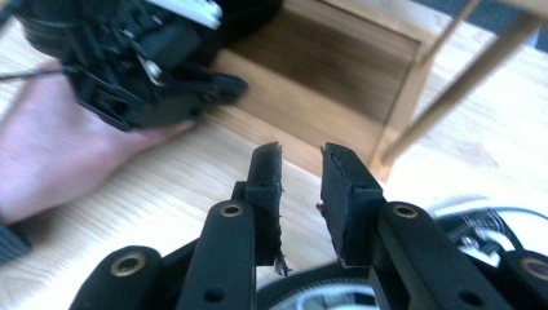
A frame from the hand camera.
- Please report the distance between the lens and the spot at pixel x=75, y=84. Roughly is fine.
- 15 cm
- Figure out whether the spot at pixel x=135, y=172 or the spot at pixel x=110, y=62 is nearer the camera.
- The spot at pixel x=110, y=62
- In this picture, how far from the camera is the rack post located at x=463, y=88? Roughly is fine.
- 16 cm
